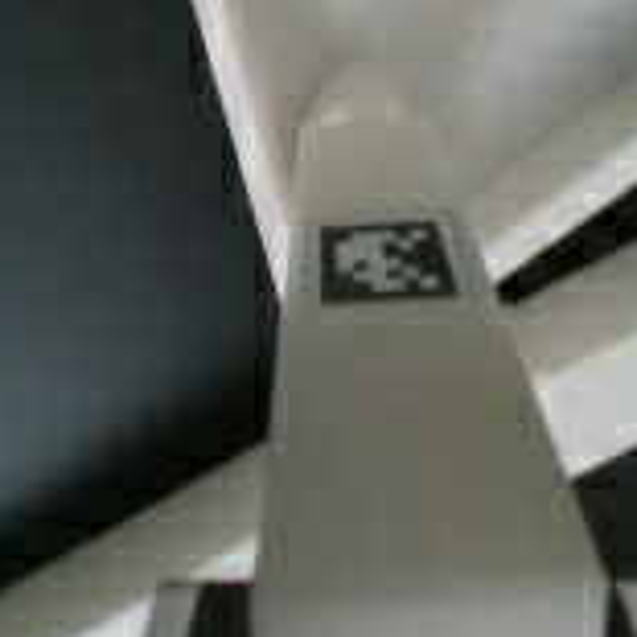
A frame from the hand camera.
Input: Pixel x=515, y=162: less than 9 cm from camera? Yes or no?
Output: No.
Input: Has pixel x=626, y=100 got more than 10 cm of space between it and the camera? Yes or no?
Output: Yes.
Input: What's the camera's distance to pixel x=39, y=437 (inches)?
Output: 8.4 in.
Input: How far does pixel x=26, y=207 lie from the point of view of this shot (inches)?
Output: 7.7 in.
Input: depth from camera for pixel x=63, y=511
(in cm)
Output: 22.0 cm.
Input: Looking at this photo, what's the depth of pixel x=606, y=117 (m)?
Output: 0.184 m.
